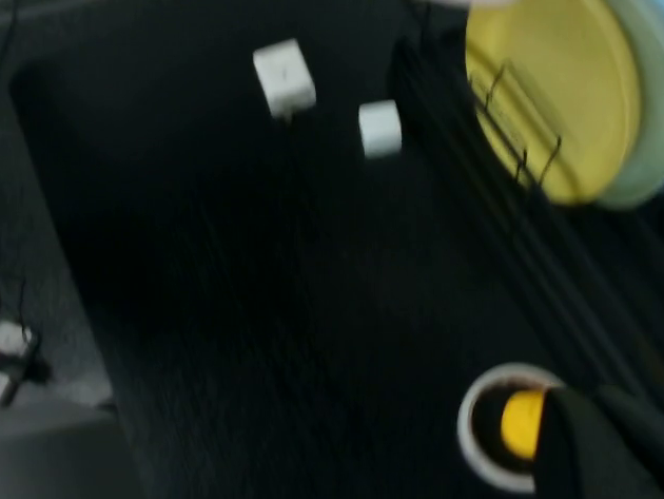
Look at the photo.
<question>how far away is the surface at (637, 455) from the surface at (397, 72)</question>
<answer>Roughly 57.1 cm.</answer>
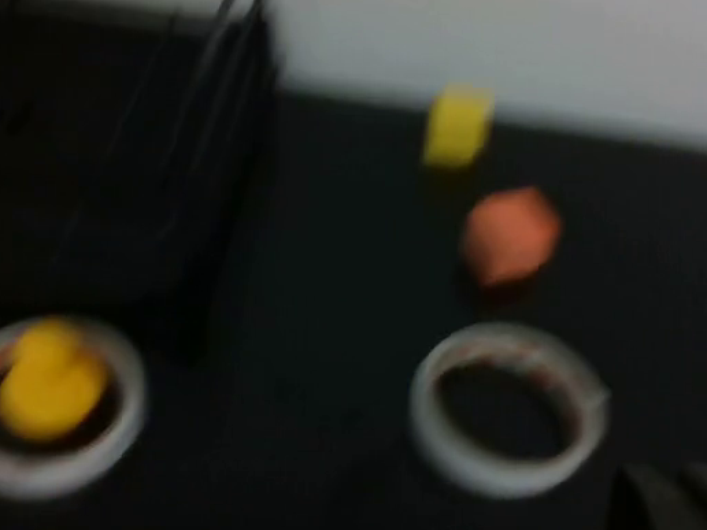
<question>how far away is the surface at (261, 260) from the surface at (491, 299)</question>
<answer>Roughly 14.2 cm.</answer>
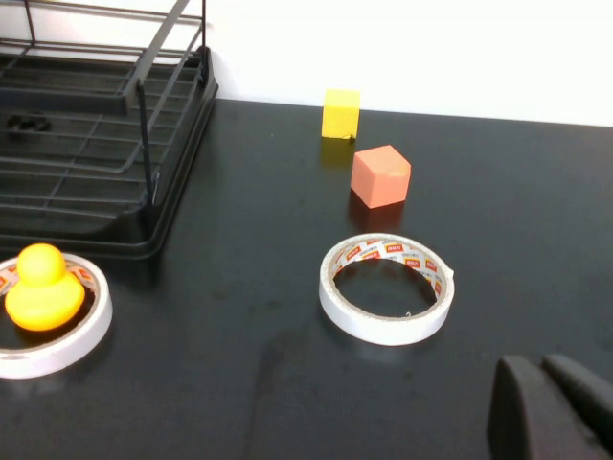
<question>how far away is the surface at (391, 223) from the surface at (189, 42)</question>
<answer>Roughly 31.7 cm.</answer>
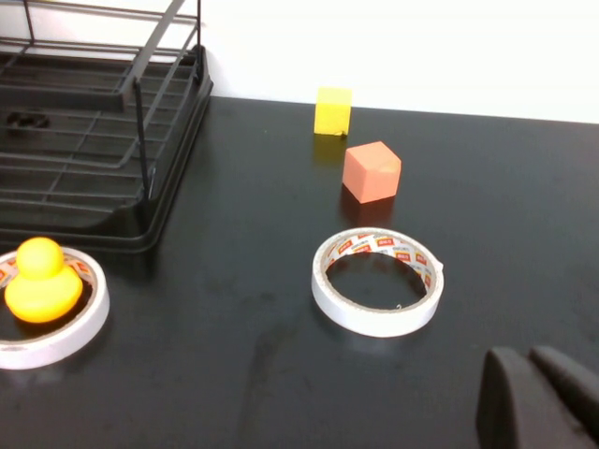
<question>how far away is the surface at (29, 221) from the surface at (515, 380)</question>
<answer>Roughly 40.7 cm.</answer>
